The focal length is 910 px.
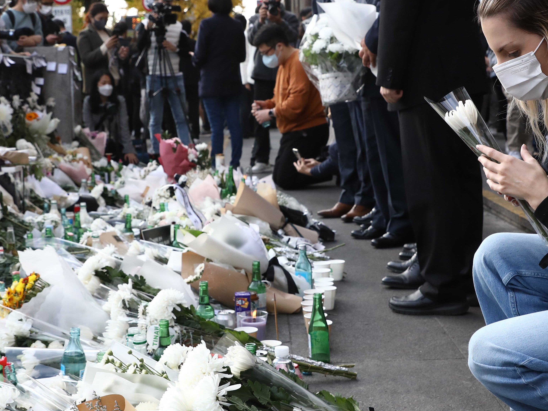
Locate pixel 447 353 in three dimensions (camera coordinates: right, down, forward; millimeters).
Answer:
(793, 675, 4191)

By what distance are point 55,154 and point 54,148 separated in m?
0.62

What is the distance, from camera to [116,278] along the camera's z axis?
4.28 meters

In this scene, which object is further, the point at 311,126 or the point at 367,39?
the point at 311,126

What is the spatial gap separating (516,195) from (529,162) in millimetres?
102

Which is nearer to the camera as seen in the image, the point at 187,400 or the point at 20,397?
the point at 187,400

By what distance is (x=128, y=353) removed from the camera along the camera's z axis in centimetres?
283

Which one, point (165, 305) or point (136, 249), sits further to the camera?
point (136, 249)

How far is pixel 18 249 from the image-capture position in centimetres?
592

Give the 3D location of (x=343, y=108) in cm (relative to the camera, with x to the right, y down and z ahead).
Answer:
(61, -85, 797)

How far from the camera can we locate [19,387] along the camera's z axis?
2885 mm

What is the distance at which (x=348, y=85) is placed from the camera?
710 cm

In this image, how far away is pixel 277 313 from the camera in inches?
195

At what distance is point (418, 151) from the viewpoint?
485 centimetres

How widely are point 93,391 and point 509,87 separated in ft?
5.01

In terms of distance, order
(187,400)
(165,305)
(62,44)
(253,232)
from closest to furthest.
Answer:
1. (187,400)
2. (165,305)
3. (253,232)
4. (62,44)

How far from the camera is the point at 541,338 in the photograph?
268 centimetres

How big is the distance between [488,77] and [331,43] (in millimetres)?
2048

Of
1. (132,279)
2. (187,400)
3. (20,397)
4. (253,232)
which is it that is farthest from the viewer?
(253,232)

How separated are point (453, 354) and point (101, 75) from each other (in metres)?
9.80

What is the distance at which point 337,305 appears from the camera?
5.15 meters

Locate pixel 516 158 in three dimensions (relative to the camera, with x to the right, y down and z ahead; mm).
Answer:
(722, -142, 2715)

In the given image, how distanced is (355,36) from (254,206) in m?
1.36
